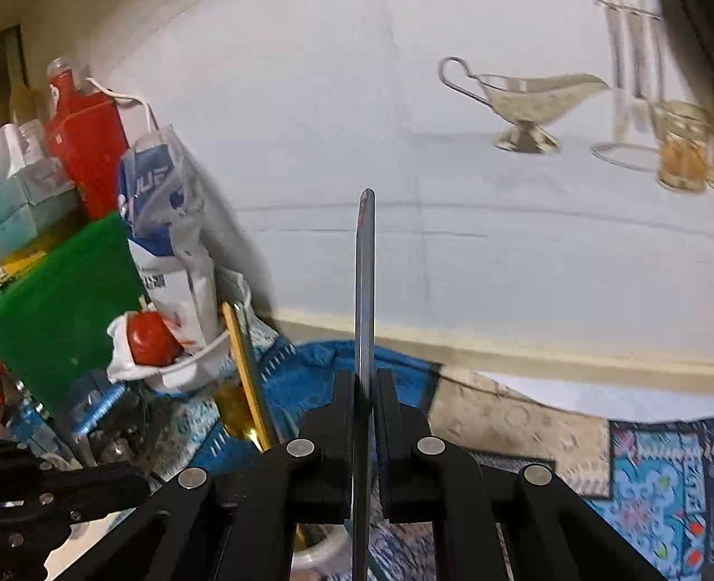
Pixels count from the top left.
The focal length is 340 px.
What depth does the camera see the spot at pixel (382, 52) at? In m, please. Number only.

0.232

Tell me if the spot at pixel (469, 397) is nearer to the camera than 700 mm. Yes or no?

yes

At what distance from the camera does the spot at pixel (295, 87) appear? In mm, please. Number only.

279

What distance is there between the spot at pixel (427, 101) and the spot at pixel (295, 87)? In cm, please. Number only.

12.5

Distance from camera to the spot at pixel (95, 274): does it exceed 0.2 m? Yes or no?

yes

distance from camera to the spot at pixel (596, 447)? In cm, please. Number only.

26.2

